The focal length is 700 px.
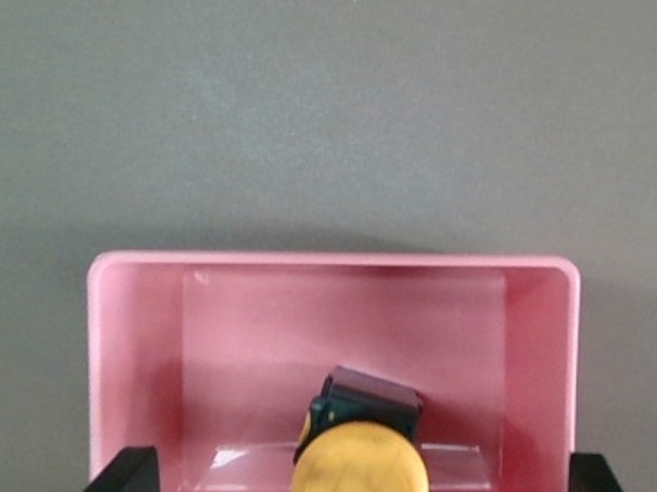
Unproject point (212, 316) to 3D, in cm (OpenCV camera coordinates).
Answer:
(-4.4, 2.7, 27.8)

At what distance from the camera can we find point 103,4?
0.898 feet

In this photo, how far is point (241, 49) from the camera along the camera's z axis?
27.2 centimetres

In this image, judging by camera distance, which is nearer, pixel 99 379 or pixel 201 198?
pixel 99 379

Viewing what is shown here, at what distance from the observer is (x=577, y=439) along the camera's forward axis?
0.275m

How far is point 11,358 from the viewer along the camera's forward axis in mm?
285

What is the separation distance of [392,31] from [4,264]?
6.86 inches

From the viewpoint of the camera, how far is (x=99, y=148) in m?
0.277

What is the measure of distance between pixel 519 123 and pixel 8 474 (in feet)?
0.793

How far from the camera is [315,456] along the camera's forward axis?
0.201 metres

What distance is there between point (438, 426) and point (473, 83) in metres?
0.137

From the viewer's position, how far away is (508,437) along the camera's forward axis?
26.9cm

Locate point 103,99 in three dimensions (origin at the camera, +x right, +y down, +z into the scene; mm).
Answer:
(-85, -56, 276)

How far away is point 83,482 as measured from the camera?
28.7cm

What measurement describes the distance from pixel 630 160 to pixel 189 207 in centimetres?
17.6

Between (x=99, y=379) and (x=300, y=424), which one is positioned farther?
(x=300, y=424)

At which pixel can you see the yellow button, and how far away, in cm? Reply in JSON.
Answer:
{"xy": [358, 489], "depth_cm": 19.8}
